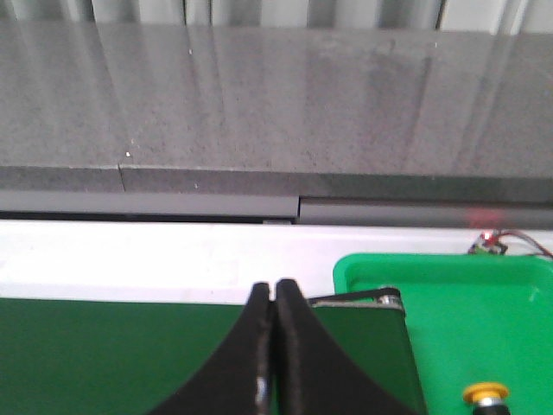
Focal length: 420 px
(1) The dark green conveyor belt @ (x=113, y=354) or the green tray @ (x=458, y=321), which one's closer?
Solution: The dark green conveyor belt
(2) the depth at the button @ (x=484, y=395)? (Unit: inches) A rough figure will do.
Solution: Approximately 14 inches
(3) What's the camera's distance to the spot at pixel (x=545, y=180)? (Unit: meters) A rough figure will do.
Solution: Approximately 0.52 meters
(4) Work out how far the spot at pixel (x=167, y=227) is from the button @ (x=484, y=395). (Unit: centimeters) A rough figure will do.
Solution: Approximately 40 centimeters
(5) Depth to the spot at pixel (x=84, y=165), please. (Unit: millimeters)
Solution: Approximately 516 millimeters
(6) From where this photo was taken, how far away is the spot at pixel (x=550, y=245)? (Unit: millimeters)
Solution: Approximately 547 millimeters
